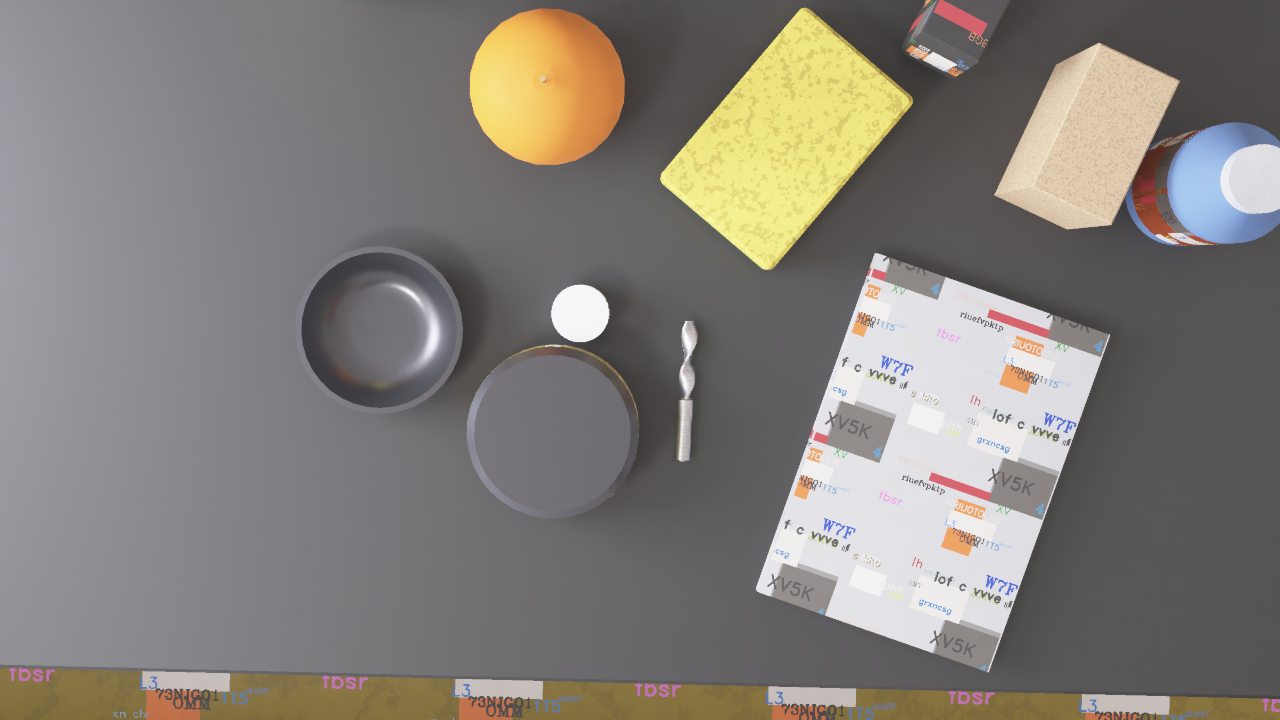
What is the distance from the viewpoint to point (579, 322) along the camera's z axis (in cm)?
100.4

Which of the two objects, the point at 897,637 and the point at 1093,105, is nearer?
the point at 1093,105

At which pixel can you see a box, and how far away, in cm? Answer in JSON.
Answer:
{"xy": [1087, 138], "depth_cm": 92.1}

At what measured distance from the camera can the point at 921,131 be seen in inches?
40.14

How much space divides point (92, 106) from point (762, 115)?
0.34 meters

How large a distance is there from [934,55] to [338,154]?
30.1 centimetres

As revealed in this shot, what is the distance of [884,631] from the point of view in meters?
1.02

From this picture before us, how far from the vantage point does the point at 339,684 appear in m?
1.97

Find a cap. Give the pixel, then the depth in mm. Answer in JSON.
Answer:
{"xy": [580, 313], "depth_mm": 1004}

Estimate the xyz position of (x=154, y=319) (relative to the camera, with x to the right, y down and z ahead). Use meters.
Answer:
(-0.246, -0.021, 1.025)

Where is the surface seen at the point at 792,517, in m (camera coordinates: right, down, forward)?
(0.077, 0.079, 1.017)

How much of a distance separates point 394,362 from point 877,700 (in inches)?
42.03

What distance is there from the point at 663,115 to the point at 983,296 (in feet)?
0.61

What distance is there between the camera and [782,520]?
1.02m

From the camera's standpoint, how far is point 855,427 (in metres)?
1.01

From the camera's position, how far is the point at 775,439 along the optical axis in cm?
102.7

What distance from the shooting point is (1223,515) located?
102.8 centimetres
